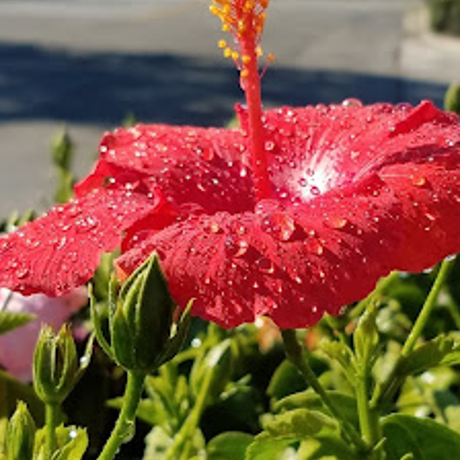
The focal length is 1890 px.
In camera coordinates, the hibiscus petal near (278, 257) has a depth of 41.3 centimeters.
